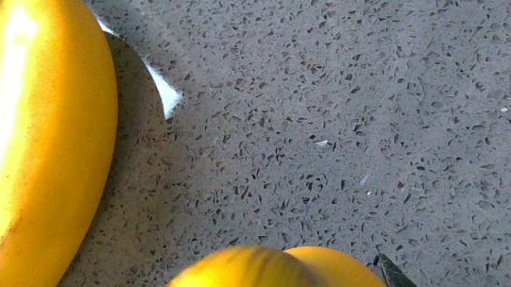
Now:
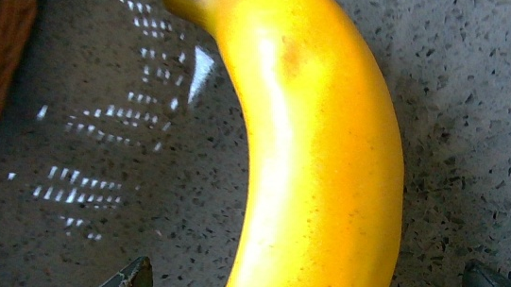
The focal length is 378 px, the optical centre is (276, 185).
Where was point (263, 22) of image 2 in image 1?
[12, 4]
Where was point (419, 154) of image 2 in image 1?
[150, 115]
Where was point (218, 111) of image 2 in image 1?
hidden
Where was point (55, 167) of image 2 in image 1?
out of view
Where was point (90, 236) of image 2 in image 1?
out of view
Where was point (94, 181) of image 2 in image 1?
out of view
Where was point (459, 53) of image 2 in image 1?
[185, 45]
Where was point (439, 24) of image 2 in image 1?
[176, 25]
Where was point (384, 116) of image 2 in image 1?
[81, 70]
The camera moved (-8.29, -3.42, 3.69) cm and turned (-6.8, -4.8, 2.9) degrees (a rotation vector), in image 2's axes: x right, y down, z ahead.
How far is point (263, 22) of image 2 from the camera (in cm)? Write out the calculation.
Same point in image 1: (12, 4)
Lens distortion: small
Without the rotation = (12, 4) rotated by (6.8, 4.8, -2.9) degrees = (32, -29)
Parallax in x = 32 − 263 = -231 px
Pixels from centre = 32 − 276 = -244 px
Depth = (focal length × move right − pixels from centre × move ahead) / parallax = (378 × (-8.29) − (-244) × 3.69) / (-231) = (-3133.62 − (-900.36)) / (-231) = -2233.26 / (-231) = 9.7 cm
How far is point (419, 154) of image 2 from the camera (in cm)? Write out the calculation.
Same point in image 1: (150, 115)
Lens distortion: small
Without the rotation = (150, 115) rotated by (6.8, 4.8, -2.9) degrees = (177, 75)
Parallax in x = 177 − 419 = -242 px
Pixels from centre = 177 − 276 = -99 px
Depth = (focal length × move right − pixels from centre × move ahead) / parallax = (378 × (-8.29) − (-99) × 3.69) / (-242) = (-3133.62 − (-365.31)) / (-242) = -2768.31 / (-242) = 11.4 cm
